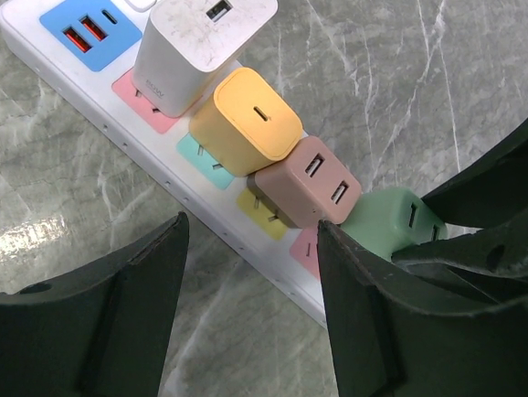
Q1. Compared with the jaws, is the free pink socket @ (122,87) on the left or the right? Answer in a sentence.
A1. Horizontally, the free pink socket @ (122,87) is offset from the gripper to the left.

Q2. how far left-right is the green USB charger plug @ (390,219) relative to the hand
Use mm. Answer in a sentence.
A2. Centering the tool tip on the green USB charger plug @ (390,219) calls for a sideways translation of 61 mm right.

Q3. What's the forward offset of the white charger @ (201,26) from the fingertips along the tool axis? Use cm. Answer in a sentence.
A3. Moving straight along its axis, the tool tip reaches the level of the white charger @ (201,26) after 5.2 cm.

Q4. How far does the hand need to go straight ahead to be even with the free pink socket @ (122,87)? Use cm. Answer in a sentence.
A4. In the pointing direction, the distance still to close between the jaws and the free pink socket @ (122,87) is 6.4 cm.

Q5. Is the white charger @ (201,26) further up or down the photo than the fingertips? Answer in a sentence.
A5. The white charger @ (201,26) is further up in the photo.

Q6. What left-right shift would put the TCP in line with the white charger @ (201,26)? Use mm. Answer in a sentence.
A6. The left-right offset of the white charger @ (201,26) with respect to the end effector is 20 mm left.

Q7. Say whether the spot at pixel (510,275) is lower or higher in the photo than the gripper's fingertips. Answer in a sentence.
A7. The spot at pixel (510,275) is lower in the photo.

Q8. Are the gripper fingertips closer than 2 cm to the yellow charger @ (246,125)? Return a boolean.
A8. false

